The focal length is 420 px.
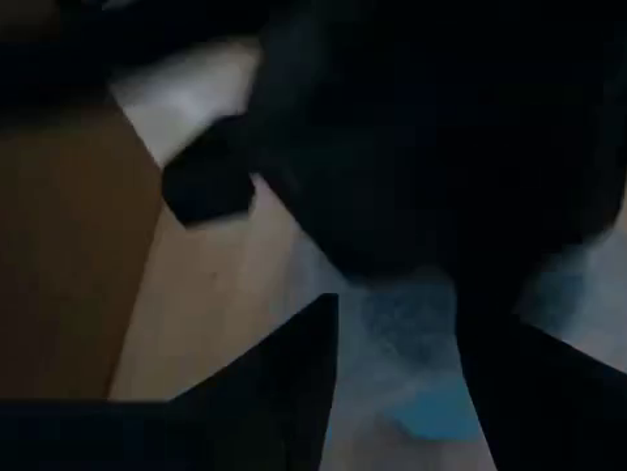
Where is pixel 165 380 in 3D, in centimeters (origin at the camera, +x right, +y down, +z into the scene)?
(-8.3, 8.2, 24.7)

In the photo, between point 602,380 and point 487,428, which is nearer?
point 602,380

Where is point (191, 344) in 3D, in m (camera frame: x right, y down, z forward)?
(-0.072, 0.065, 0.259)

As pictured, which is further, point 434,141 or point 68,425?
point 434,141

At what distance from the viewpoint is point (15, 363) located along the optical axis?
0.630 feet

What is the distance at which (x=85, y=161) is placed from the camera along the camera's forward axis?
25.8 cm

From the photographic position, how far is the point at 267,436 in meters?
0.05

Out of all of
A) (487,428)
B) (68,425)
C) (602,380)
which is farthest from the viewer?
(487,428)

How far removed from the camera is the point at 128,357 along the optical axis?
262 millimetres

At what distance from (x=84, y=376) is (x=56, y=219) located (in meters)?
0.08

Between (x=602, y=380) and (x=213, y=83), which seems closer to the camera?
(x=602, y=380)

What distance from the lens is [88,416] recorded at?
0.117 ft

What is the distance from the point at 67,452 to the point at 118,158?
286 millimetres

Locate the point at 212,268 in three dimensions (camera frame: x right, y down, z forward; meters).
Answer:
(-0.068, 0.023, 0.294)

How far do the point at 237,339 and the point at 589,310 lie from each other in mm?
201

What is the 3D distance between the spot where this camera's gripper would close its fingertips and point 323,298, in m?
0.02

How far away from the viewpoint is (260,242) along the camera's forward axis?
30.0 cm

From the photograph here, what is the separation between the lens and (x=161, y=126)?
1.392 ft

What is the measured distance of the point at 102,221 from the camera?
0.869 feet

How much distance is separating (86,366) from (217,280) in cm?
8.7

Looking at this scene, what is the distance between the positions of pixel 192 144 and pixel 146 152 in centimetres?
21.9

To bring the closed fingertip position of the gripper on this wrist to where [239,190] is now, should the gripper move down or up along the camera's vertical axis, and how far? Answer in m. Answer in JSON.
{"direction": "up", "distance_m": 0.034}

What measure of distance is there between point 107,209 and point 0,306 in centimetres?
9.6

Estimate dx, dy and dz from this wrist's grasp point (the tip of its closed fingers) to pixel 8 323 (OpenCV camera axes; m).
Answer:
(-0.150, 0.017, 0.083)

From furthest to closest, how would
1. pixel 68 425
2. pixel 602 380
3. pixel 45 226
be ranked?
pixel 45 226 > pixel 602 380 > pixel 68 425

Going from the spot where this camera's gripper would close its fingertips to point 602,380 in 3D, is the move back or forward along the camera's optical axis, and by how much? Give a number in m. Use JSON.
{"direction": "back", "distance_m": 0.049}

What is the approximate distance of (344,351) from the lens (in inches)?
9.19
